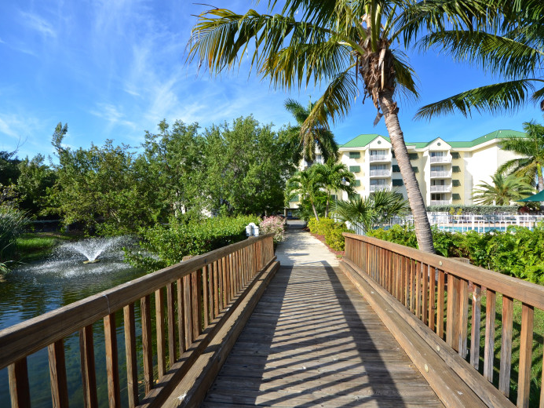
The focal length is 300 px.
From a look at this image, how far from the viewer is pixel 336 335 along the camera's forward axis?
11.7ft

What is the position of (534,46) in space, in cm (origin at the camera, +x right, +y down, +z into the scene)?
(629, -376, 682)

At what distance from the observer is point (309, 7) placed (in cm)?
509

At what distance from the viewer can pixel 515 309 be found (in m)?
5.34

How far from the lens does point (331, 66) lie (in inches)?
261

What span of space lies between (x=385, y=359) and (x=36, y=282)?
11327 mm

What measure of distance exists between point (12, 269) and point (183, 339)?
13798mm

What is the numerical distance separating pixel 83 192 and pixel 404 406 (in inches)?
802

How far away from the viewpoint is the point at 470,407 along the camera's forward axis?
6.01ft

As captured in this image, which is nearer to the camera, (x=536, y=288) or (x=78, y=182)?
(x=536, y=288)

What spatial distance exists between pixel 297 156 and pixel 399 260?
25306mm

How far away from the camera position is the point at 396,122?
573 centimetres

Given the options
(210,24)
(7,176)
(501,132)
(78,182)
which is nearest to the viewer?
(210,24)

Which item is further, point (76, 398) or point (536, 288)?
point (76, 398)

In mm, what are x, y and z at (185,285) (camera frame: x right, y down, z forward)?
(-726, 687, 2531)

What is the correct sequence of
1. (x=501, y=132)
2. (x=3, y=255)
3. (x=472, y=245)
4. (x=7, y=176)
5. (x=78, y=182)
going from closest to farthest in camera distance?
(x=472, y=245) → (x=3, y=255) → (x=78, y=182) → (x=7, y=176) → (x=501, y=132)

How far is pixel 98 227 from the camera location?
17.4 meters

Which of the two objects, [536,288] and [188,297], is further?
[188,297]

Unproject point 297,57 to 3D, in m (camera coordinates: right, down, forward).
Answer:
(0.49, -2.83, 5.70)

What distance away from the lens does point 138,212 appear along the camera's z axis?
18209mm

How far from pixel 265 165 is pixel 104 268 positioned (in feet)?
44.1

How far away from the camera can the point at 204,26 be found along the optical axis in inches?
187

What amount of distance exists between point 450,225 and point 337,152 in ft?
51.5
